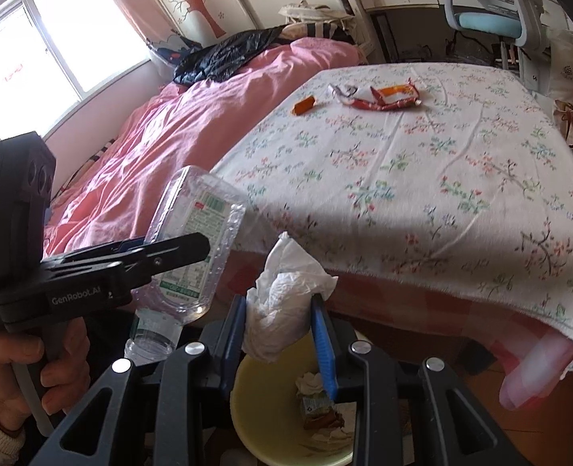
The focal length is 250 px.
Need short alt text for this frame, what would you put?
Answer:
Gripper holding crumpled tissue over a bin
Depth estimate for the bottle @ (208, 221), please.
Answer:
0.157 m
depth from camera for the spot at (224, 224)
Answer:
0.163 m
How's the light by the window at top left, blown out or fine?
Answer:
Blown out
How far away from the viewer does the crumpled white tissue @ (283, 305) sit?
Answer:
0.109 m
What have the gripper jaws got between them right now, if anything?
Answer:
A crumpled white tissue or piece of paper.
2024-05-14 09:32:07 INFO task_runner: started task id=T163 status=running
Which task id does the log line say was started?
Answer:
The log says task T163 was started.
